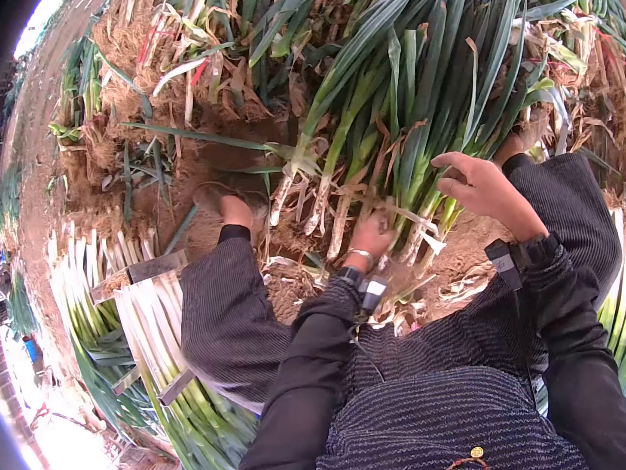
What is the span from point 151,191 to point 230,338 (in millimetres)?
732

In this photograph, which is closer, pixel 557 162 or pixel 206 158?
pixel 557 162

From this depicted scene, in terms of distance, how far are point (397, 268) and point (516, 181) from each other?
351mm

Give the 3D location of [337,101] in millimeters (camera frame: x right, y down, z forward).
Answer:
(47, -322, 581)

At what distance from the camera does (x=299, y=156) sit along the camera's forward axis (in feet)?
2.05

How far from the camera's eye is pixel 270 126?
28.54 inches

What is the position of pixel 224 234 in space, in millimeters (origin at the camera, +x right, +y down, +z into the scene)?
(-221, -3, 636)

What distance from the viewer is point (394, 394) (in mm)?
246

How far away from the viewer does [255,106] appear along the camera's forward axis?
67.3cm

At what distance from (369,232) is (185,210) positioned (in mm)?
608

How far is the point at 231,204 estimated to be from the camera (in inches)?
25.33

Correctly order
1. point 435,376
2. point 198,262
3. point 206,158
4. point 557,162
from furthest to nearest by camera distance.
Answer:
point 206,158
point 198,262
point 557,162
point 435,376

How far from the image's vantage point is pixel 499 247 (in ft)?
0.87

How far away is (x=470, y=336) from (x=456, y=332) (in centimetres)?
2.7

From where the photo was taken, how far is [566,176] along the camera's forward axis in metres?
0.29

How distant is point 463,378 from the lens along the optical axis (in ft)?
0.73

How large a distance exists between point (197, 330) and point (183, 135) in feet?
2.02

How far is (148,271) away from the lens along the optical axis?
0.52m

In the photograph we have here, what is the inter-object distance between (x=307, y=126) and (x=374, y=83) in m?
0.18

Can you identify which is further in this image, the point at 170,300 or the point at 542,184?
the point at 170,300

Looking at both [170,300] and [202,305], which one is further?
[170,300]

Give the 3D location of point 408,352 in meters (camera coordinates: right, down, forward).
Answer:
(0.153, 0.200, 0.394)

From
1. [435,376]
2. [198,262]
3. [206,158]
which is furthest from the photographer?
[206,158]
